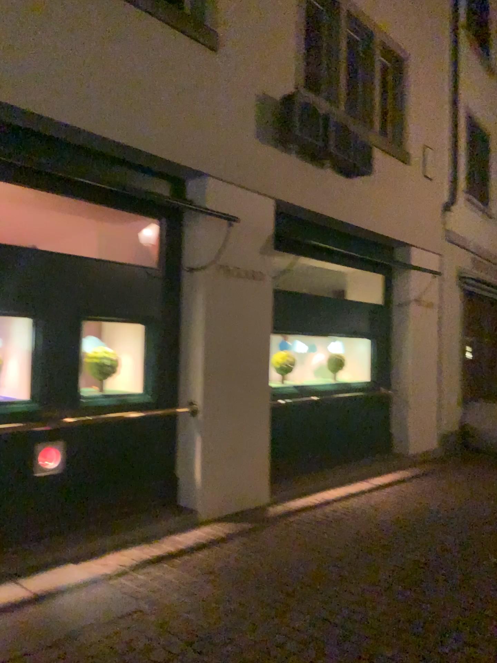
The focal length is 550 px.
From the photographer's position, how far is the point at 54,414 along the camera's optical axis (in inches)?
166

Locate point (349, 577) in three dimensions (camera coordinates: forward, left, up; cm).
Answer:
(390, -72, -179)

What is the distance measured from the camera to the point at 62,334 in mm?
4281

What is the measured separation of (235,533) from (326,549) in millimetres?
767

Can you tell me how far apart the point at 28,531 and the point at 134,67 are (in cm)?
362

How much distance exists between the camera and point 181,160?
15.5ft

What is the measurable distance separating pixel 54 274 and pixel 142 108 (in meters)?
1.50

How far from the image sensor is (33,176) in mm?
4051

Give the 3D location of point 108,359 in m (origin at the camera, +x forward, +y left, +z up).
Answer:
(4.72, 1.18, -0.30)

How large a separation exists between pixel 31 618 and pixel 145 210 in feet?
10.1

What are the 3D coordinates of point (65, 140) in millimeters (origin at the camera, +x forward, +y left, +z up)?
(4020, 1328, 1340)

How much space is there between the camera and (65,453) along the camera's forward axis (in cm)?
430

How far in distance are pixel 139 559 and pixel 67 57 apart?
362 cm

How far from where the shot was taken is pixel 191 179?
4742 millimetres

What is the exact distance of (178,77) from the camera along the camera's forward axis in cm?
476

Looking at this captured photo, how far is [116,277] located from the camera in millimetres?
4684

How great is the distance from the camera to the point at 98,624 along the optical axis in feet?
10.0

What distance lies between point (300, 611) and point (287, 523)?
5.20 feet
